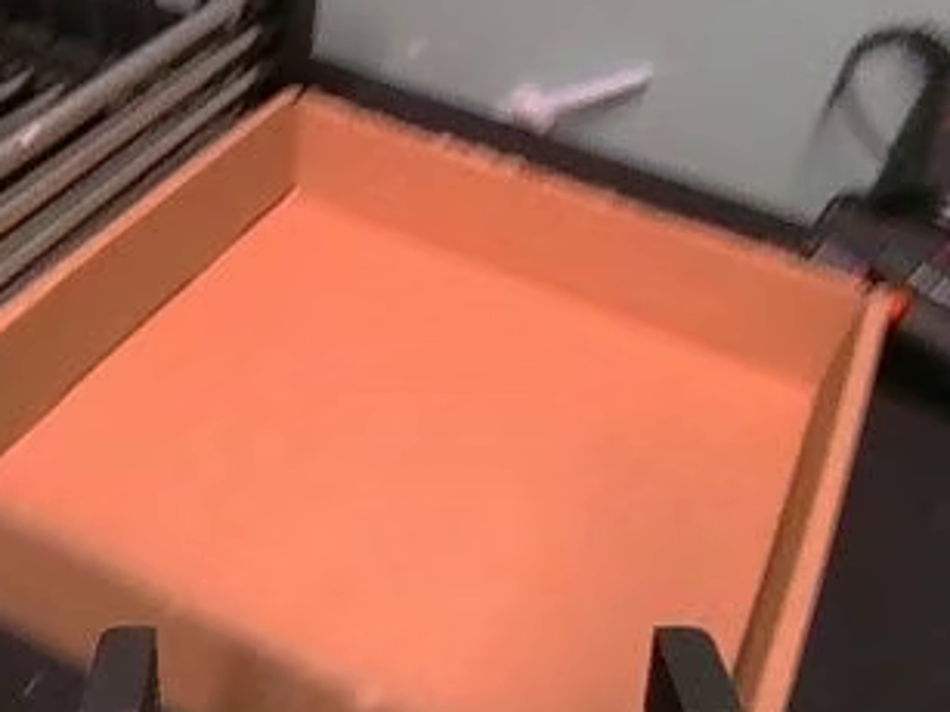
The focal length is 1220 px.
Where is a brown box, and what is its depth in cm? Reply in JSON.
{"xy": [406, 419], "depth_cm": 34.7}
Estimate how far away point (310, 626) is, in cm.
28.6
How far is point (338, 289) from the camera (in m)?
0.392
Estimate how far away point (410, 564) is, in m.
0.304
